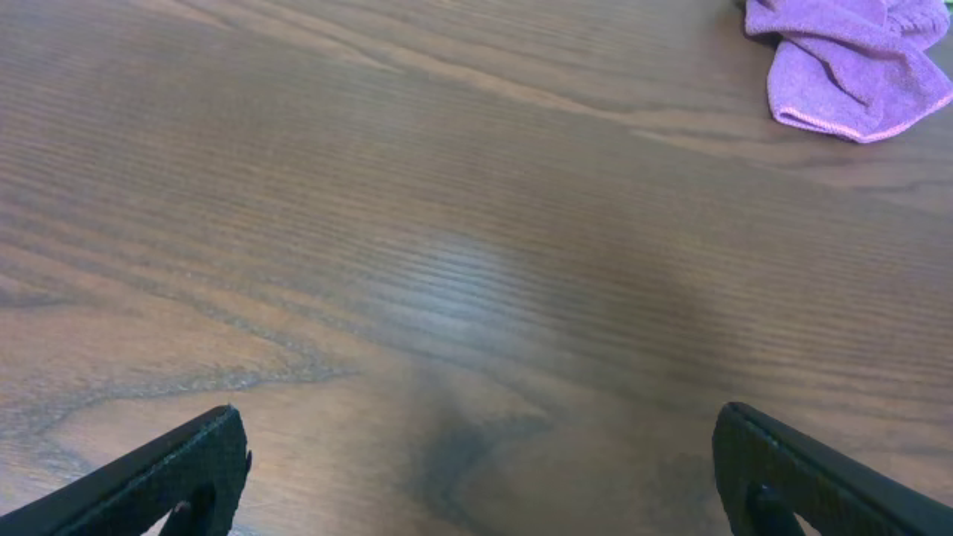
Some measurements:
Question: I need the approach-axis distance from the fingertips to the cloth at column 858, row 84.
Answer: About 27.1 centimeters

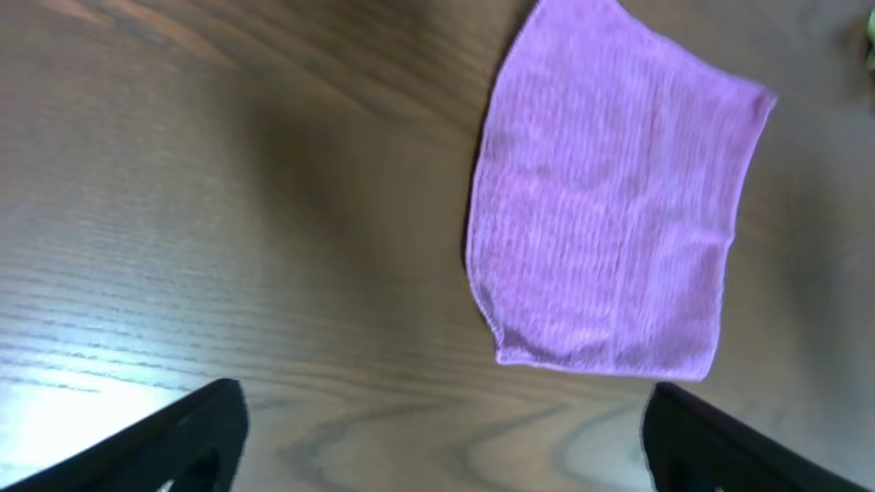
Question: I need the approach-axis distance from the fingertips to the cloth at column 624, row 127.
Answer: About 30.7 centimeters

